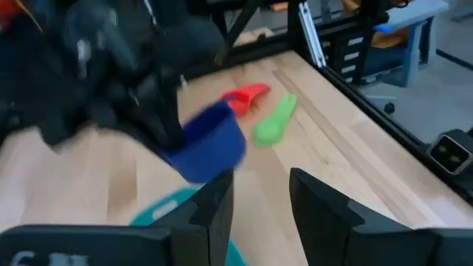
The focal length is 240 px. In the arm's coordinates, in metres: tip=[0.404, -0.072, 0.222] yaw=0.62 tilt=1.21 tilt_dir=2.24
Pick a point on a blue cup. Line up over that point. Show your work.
Blue cup: pixel (211, 140)
Where the gripper would land: below the image
Offset right in the image ≈ -0.038 m
Offset up in the image ≈ 0.072 m
Image right, in the arm's axes = (cos(yaw), sin(yaw)) = (cos(0.62), sin(0.62)) = (0.814, 0.581)
Image up, in the arm's axes = (-sin(yaw), cos(yaw)) = (-0.581, 0.814)
Move = offset right × image right + offset up × image up = -0.038 × (0.814, 0.581) + 0.072 × (-0.581, 0.814) = (-0.073, 0.037) m
Target = tip + move = (0.404, -0.072) + (-0.073, 0.037) = (0.331, -0.035) m
Distance to move = √((-0.073)² + 0.037²) = 0.082 m
Already lined up (within 0.02 m)? 0.082 ≥ 0.02, so no
